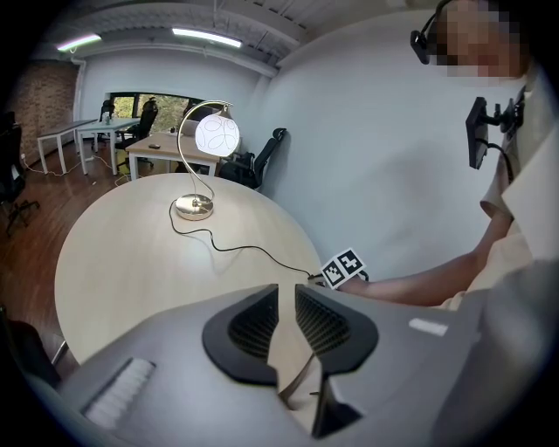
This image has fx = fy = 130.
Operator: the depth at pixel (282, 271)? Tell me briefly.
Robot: The distance between the lens and pixel (282, 271) is 43.3 cm.
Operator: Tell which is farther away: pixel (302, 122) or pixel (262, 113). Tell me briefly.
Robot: Between pixel (302, 122) and pixel (262, 113), the greater distance from the camera belongs to pixel (262, 113).
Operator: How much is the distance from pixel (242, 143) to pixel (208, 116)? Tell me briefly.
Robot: Pixel (208, 116) lies at a distance from pixel (242, 143) of about 334.5 cm.
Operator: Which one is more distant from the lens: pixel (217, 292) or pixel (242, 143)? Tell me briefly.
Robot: Seen from the camera, of pixel (217, 292) and pixel (242, 143) the further one is pixel (242, 143).
